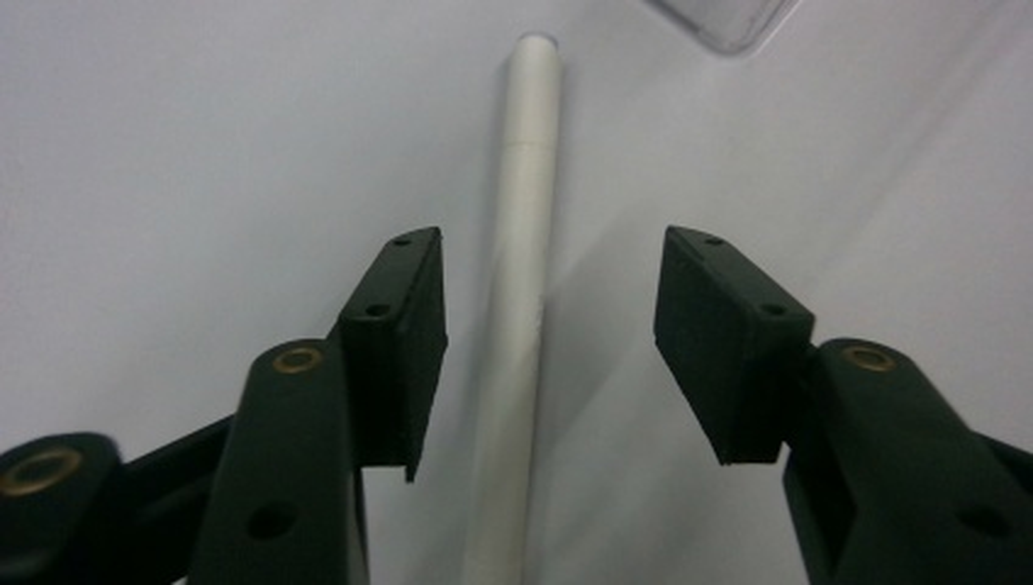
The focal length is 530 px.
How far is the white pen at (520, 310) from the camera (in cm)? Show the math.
Physical size ≈ 1.2 cm
Opposite edges: (491, 308), (542, 313)
Apparent size = √((542 − 491)² + (313 − 308)²) = 51 px
Depth = focal length × physical size ÷ apparent size = 530 × 1.2 ÷ 51 = 12.5 cm
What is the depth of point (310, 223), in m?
0.140
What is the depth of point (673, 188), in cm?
13.5
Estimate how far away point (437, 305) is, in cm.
10.6
